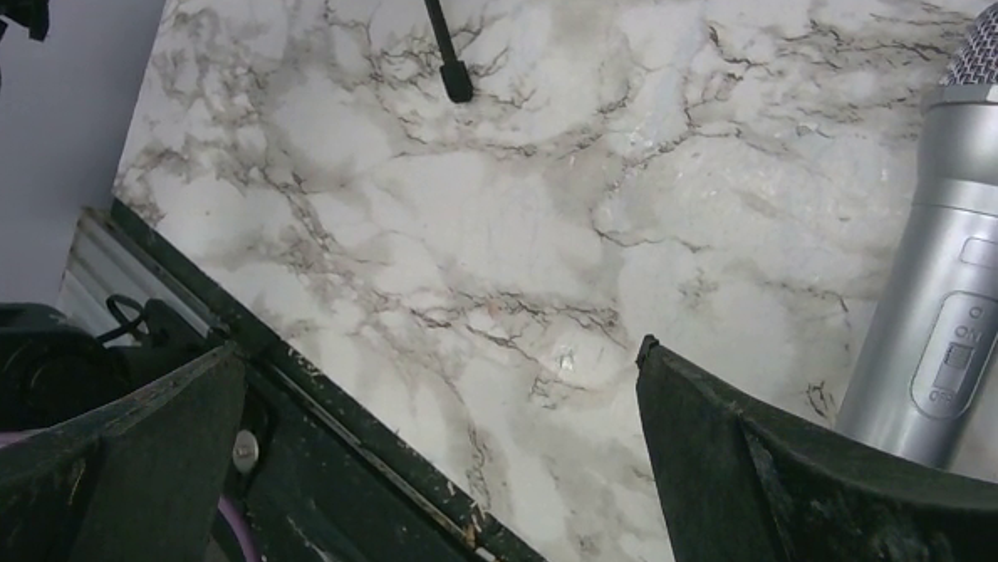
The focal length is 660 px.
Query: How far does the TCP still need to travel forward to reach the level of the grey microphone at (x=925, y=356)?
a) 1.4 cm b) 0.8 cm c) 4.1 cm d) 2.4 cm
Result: d
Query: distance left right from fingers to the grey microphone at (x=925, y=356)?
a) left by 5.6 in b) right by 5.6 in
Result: b
